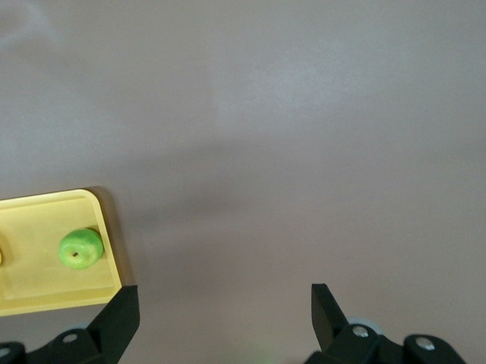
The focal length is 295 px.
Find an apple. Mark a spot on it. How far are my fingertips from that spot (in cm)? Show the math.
Where the fingertips would meet: pixel (225, 290), depth ~ 16.4 cm
Apple: pixel (81, 247), depth ~ 57.9 cm
Forward = object depth - fingertip depth = 57.9 - 16.4 = 41.5 cm
Right of the fingertips ~ -31.3 cm
Down from the fingertips ~ 6.8 cm
Total distance = sqrt(forward**2 + right**2 + down**2) = sqrt(41.5**2 + (-31.3)**2 + 6.8**2) = 52.4 cm
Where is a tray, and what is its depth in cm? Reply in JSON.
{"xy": [45, 285], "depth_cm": 67.6}
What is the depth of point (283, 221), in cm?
63.0
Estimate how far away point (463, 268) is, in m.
0.645
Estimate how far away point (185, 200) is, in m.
0.624
